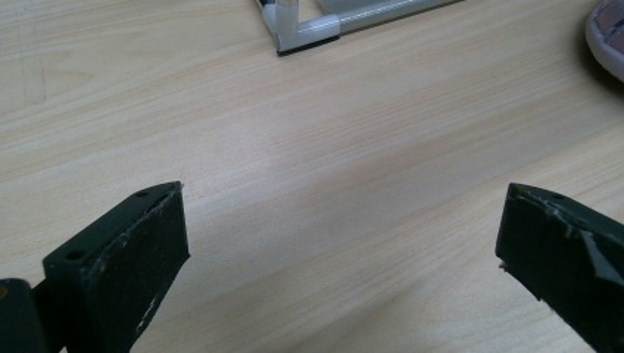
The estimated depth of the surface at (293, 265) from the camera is 5.0 inches.
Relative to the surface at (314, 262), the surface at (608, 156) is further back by 1.0 inches.
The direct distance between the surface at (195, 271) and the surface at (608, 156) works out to 7.8 inches.
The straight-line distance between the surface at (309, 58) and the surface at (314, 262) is 4.4 inches.
